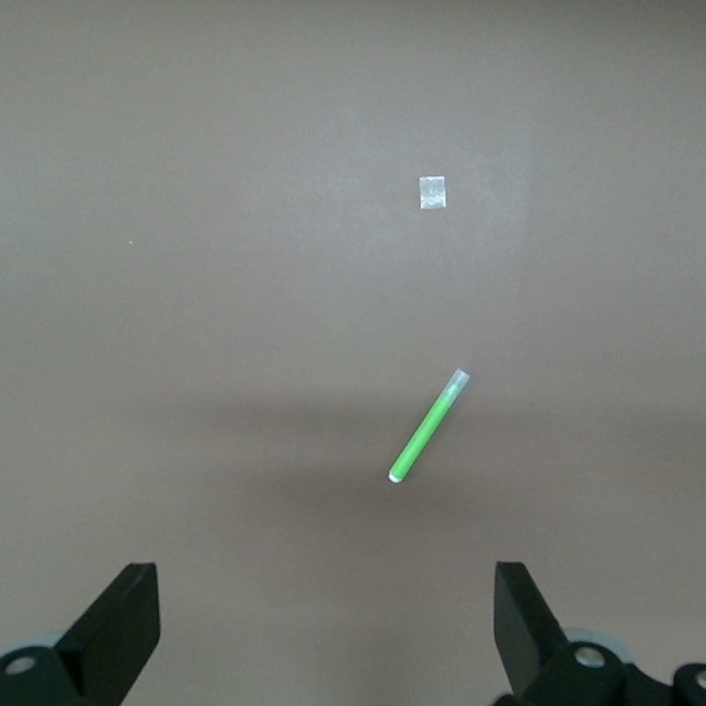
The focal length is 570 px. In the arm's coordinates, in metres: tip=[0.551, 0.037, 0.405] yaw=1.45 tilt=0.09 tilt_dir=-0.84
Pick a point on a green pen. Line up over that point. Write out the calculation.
Green pen: at (428, 427)
Spot straight below the gripper: (376, 359)
Gap right in the picture ≈ 0.051 m
Gap up in the picture ≈ -0.067 m
Picture right, in the arm's axes = (cos(yaw), sin(yaw)) = (cos(1.45), sin(1.45)) = (0.121, 0.993)
Picture up, in the arm's axes = (-sin(yaw), cos(yaw)) = (-0.993, 0.121)
Move = gap right × picture right + gap up × picture up = 0.051 × (0.121, 0.993) + (-0.067) × (-0.993, 0.121) = (0.073, 0.043) m
Target = tip + move = (0.551, 0.037) + (0.073, 0.043) = (0.624, 0.080) m
Distance to move = √(0.073² + 0.043²) = 0.085 m
Lined up to begin with (within 0.02 m)? 0.085 ≥ 0.02, so no
